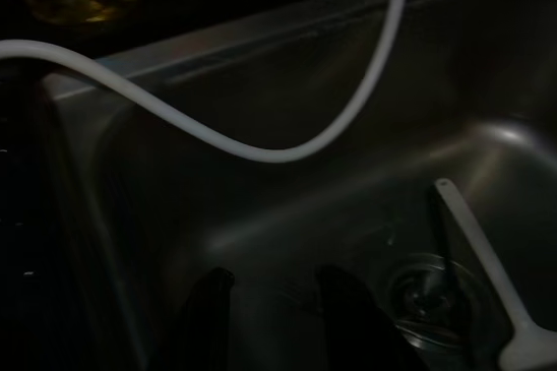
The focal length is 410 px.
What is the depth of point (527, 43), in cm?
40.0
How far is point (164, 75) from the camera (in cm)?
28.6
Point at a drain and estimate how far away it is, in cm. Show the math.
Position in the image: (432, 304)
Endpoints: (388, 290), (476, 316)
Size in the image = sqrt((476 - 388)**2 + (316 - 290)**2) = 92 px
Actual size ~ 8.0 cm
Depth = focal length * actual size / size in the image = 410 * 8.0 / 92 = 35.7 cm
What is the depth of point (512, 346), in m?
0.352
